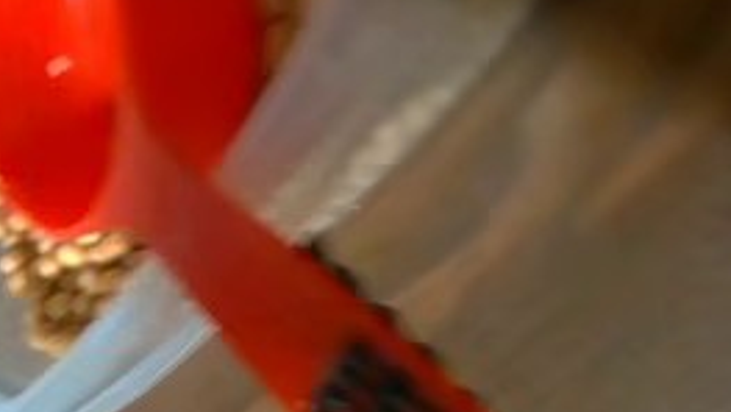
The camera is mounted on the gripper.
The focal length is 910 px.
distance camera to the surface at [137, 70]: 4.8 inches
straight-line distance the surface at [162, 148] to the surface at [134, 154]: 0.2 inches
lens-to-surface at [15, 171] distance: 6.2 inches
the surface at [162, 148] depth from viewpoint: 4.6 inches
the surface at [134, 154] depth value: 4.7 inches
